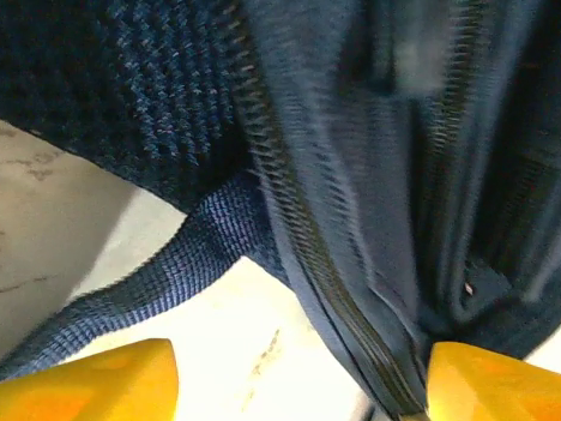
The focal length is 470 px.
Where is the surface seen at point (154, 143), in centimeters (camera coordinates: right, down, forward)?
(-2.3, -1.2, 8.5)

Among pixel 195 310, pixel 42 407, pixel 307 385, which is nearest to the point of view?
pixel 42 407

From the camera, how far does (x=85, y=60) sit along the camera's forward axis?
7.3 centimetres

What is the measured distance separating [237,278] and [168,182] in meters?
0.053

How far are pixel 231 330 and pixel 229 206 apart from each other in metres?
0.060

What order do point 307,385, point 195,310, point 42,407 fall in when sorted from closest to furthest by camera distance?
1. point 42,407
2. point 195,310
3. point 307,385

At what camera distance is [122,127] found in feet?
0.267

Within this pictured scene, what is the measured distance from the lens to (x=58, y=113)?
0.246 feet

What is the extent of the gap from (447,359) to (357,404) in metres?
0.225

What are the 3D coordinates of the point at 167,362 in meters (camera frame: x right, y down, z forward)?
(-0.020, 0.028, 0.085)

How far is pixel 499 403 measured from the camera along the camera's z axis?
66 millimetres

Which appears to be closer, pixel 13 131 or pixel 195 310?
pixel 13 131

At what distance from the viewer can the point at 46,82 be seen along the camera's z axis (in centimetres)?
7.2

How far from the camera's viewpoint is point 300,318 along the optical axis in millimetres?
179

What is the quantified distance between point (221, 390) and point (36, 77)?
0.112 meters

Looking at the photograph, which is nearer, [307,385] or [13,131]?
[13,131]

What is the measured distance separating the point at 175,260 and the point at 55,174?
27mm

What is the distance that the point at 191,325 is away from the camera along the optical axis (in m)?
0.128

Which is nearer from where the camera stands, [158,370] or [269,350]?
[158,370]

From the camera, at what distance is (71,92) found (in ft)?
0.245

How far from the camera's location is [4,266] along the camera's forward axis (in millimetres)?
81

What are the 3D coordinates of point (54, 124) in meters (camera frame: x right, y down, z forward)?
(-0.036, -0.014, 0.076)
